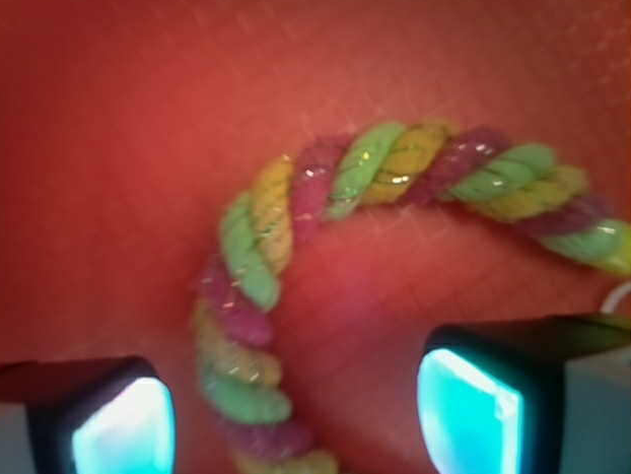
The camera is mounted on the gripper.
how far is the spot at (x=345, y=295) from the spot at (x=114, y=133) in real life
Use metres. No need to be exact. about 0.07 metres
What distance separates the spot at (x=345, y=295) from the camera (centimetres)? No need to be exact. about 8 centimetres
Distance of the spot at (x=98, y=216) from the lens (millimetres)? about 78 millimetres
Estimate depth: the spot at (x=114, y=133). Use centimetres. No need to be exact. about 8 centimetres
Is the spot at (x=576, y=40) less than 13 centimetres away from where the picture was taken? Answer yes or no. yes
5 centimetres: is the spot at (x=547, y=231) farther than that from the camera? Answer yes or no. yes
